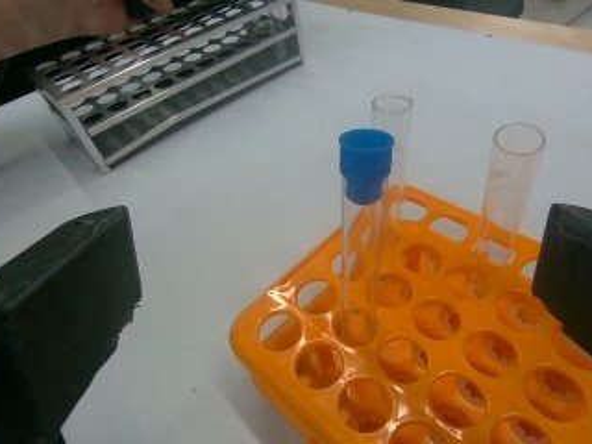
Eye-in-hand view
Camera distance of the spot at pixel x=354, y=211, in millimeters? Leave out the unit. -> 128
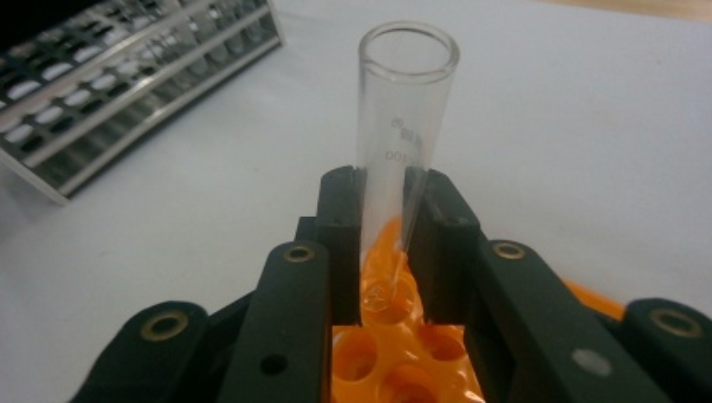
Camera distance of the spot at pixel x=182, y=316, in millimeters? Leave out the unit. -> 60
